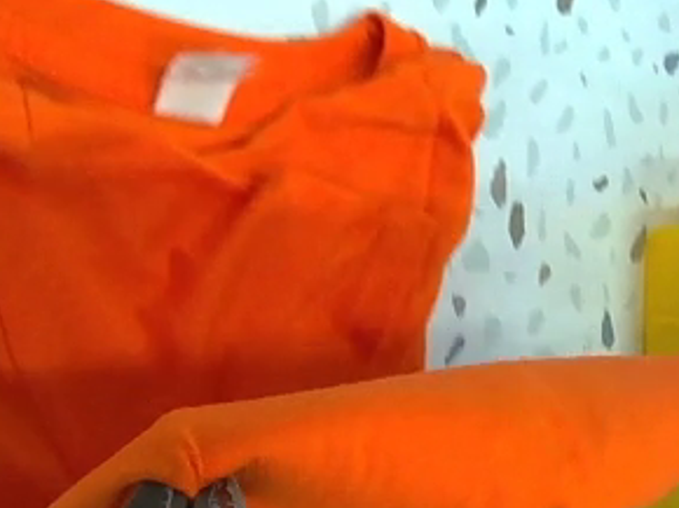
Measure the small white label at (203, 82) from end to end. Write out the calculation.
Actual size ≈ 2.2 cm
Edges: (196, 121), (209, 52)
Size in the image = √((209 − 196)² + (121 − 52)²) = 70 px
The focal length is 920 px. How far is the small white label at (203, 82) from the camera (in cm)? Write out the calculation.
Depth = focal length × actual size ÷ size in the image = 920 × 2.2 ÷ 70 = 28.9 cm
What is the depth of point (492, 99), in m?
0.40
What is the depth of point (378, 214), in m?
0.33
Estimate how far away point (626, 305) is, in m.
0.49
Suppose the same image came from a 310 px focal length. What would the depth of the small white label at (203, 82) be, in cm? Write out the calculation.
Depth = focal length × actual size ÷ size in the image = 310 × 2.2 ÷ 70 = 9.7 cm
